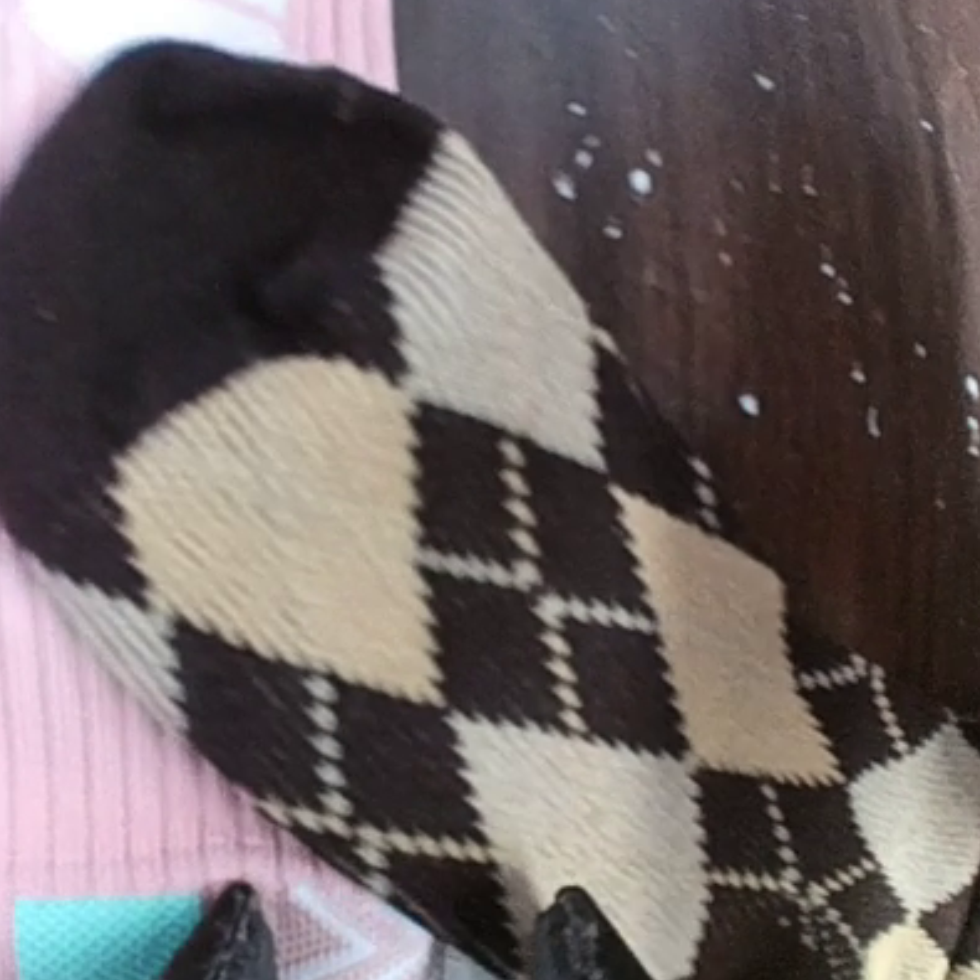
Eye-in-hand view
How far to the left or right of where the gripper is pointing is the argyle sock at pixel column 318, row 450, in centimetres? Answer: 1.1 centimetres to the left
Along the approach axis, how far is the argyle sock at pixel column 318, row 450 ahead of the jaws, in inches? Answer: 1.2 inches
